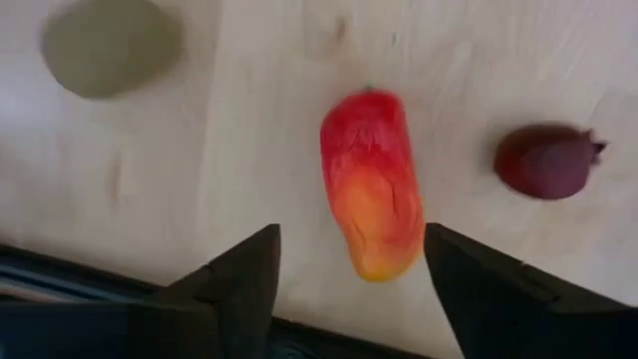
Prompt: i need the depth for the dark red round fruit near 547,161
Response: 0.168 m

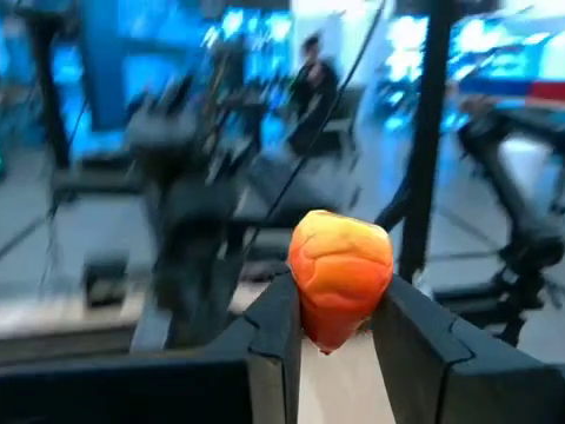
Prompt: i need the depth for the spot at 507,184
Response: 0.679 m

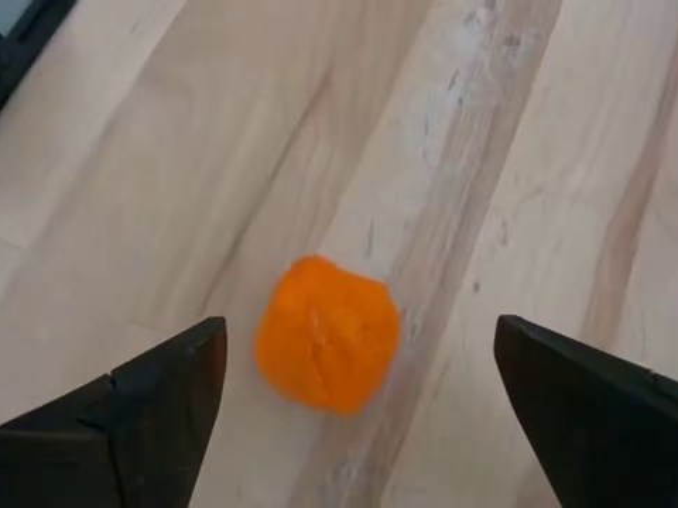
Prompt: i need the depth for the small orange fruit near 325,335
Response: 0.114 m

